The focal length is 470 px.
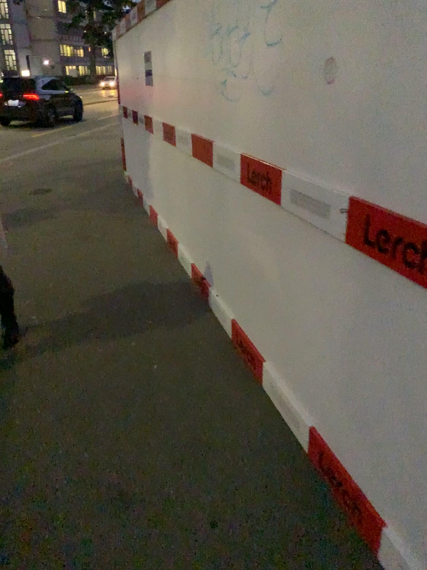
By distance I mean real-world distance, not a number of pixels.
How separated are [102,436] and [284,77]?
1.69m

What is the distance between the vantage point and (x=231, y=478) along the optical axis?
189 centimetres

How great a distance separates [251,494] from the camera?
1.82 metres

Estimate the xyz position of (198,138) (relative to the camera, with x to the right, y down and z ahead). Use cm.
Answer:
(-10, -92, 310)

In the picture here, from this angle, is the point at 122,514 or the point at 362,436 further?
the point at 122,514

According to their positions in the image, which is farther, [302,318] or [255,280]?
[255,280]

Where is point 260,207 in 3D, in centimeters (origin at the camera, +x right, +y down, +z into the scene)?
(22, -33, 219)

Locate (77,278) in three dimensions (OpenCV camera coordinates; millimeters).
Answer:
(-1095, -4, 3832)

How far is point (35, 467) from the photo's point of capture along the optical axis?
1963 millimetres

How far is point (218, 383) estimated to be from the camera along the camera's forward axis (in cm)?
248

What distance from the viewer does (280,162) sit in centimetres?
191

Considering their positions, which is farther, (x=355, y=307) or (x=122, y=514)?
(x=122, y=514)

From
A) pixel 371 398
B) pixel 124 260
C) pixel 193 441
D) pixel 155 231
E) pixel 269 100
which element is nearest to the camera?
pixel 371 398

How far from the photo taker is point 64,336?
2971 mm

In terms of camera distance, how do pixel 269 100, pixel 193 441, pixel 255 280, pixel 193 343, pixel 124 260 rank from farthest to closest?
pixel 124 260 → pixel 193 343 → pixel 255 280 → pixel 193 441 → pixel 269 100

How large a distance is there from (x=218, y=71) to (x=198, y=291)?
151cm

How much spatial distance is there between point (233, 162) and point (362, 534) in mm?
1758

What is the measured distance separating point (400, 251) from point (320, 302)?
0.56 meters

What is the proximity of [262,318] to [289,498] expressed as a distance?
2.79 ft

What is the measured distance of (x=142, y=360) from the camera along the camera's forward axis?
2686 mm

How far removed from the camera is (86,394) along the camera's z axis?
2.41 m

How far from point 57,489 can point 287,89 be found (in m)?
1.78

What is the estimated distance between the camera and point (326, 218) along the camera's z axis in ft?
5.22
